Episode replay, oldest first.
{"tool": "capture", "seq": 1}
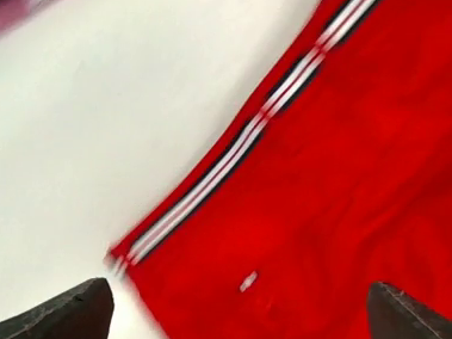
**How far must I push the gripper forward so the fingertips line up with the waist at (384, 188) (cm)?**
16.7 cm

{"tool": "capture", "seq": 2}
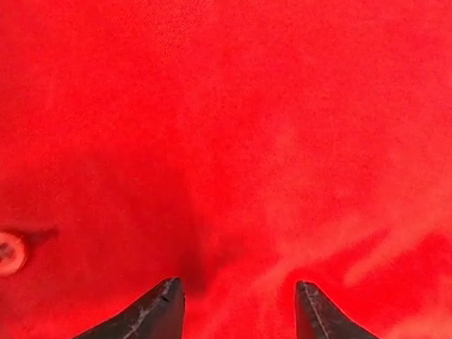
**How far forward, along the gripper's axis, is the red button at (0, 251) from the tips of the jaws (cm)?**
0.9 cm

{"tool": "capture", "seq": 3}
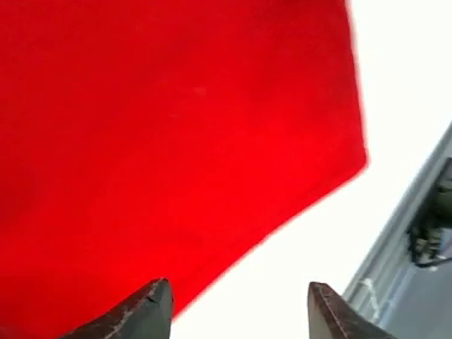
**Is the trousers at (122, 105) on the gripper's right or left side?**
left

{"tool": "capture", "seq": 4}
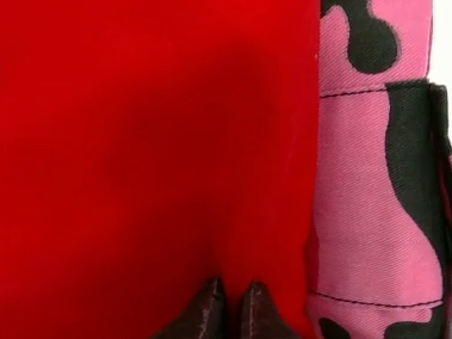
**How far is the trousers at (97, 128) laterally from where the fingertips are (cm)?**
left 4.1 cm

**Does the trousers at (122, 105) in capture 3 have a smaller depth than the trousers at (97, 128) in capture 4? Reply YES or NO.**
NO

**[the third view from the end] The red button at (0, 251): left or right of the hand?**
left

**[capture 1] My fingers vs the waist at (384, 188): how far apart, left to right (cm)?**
right 10.0 cm

